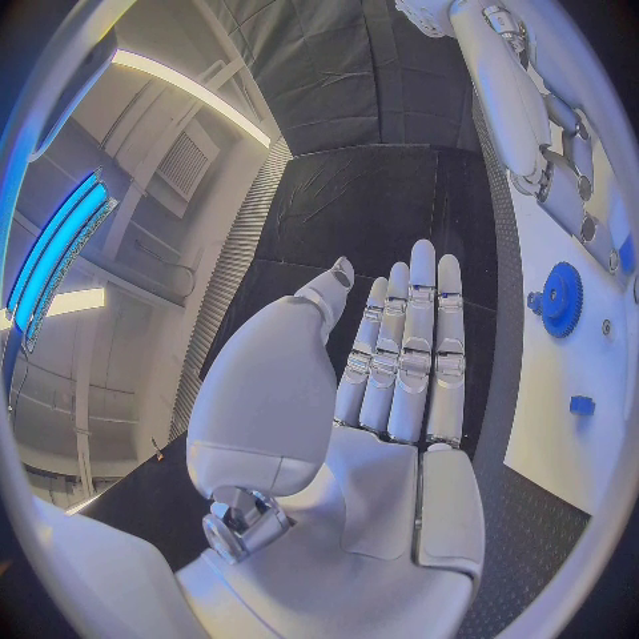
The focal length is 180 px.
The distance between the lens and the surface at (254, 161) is 140.8 centimeters.
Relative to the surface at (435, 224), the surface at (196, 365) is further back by 50.2 centimeters.
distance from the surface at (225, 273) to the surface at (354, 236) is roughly 94.5 centimeters
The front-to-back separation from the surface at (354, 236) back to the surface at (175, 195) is 37.0 centimeters.
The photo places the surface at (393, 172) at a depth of 79.1 centimeters.
